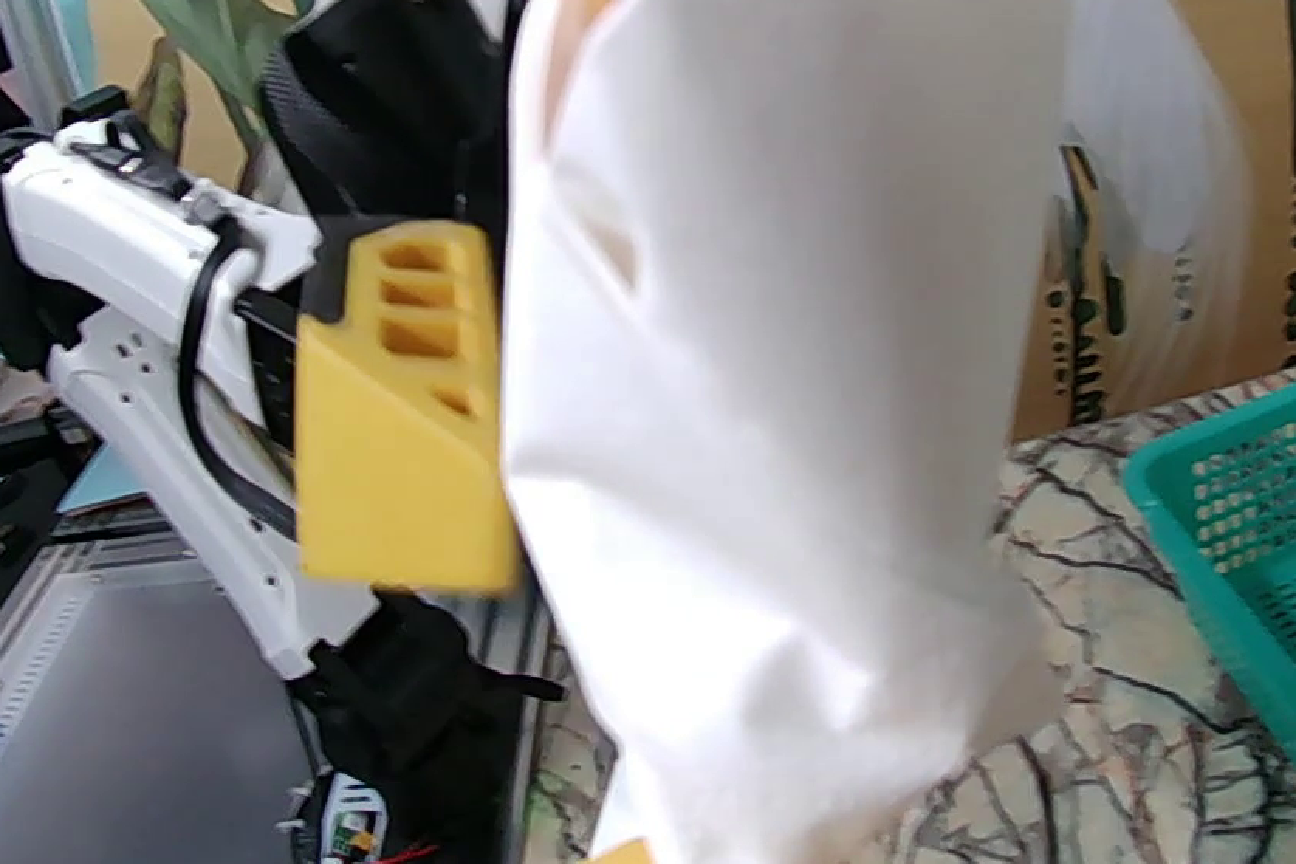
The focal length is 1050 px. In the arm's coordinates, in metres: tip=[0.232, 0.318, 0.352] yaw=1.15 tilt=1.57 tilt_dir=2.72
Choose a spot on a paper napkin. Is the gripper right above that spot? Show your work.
Paper napkin: pixel (785, 256)
Where the gripper would land: (742, 802)
Gap right in the picture ~ 0.013 m
Gap up in the picture ~ -0.003 m
Picture right, in the arm's axes = (cos(yaw), sin(yaw)) = (cos(1.15), sin(1.15)) = (0.408, 0.913)
Picture up, in the arm's axes = (-sin(yaw), cos(yaw)) = (-0.913, 0.408)
Move = gap right * picture right + gap up * picture up = 0.013 * (0.408, 0.913) + (-0.003) * (-0.913, 0.408) = (0.008, 0.011) m
New position = tip + move = (0.232, 0.318) + (0.008, 0.011) = (0.240, 0.329) m
Distance to move = sqrt(0.008**2 + 0.011**2) = 0.014 m
Lined up (within 0.02 m)? 0.014 < 0.02, so yes
